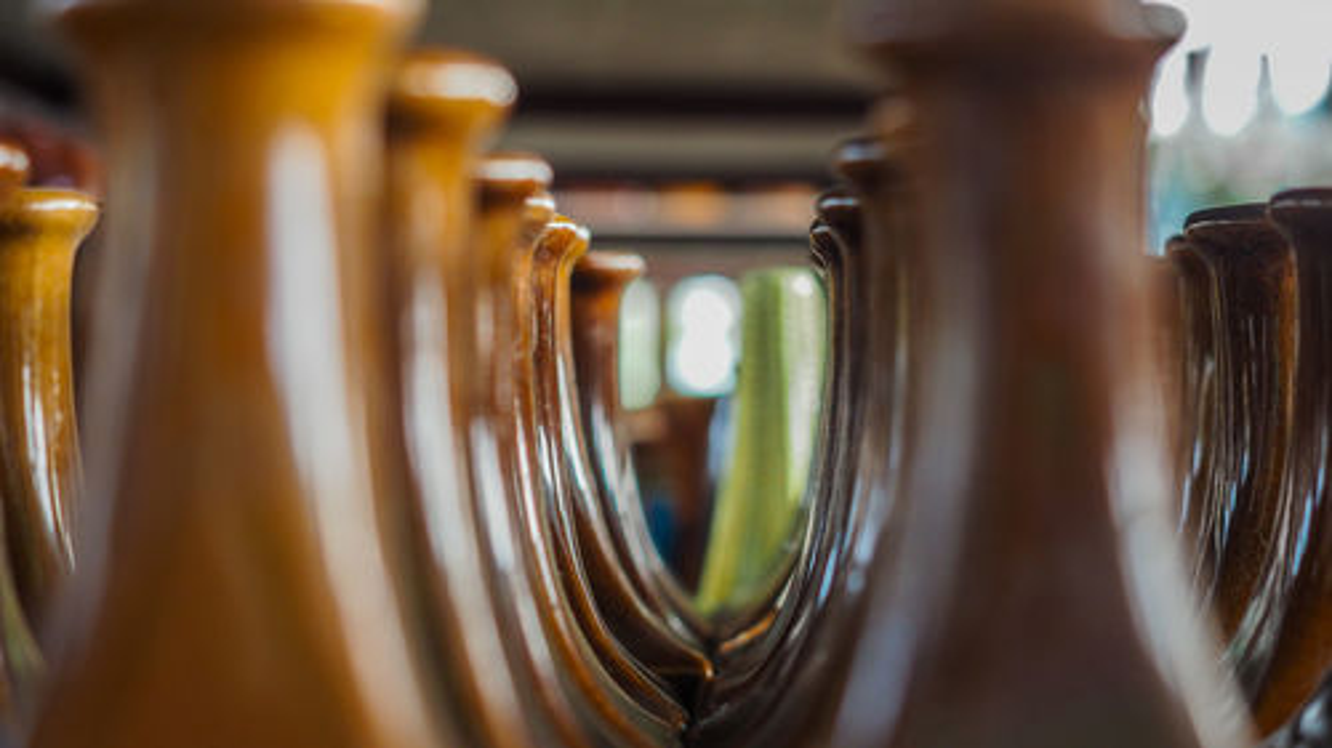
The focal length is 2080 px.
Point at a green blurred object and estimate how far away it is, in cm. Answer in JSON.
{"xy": [768, 437], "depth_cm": 117.4}
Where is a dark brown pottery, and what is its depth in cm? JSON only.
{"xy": [1245, 397], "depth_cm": 79.5}
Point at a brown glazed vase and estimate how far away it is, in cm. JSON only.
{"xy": [451, 371], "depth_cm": 62.1}
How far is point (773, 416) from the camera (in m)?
1.165
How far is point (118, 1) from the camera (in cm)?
56.0
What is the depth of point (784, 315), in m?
1.138
